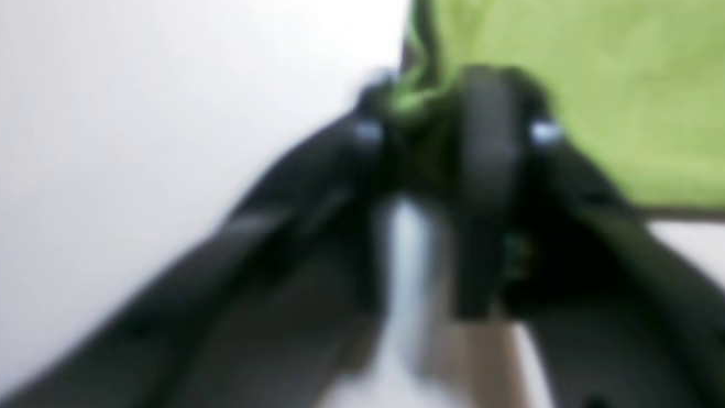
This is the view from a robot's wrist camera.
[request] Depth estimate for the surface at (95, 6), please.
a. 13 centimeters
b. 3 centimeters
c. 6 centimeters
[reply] a
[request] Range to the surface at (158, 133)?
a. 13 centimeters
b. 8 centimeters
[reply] a
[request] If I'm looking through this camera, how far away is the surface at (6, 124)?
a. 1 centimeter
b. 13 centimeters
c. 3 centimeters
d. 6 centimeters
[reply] b
